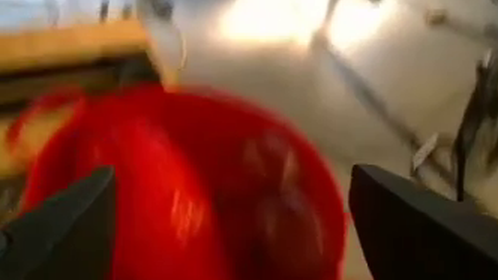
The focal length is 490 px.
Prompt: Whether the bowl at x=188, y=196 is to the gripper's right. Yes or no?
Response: No.

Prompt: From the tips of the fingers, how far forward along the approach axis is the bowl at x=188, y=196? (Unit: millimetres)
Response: Roughly 110 millimetres.

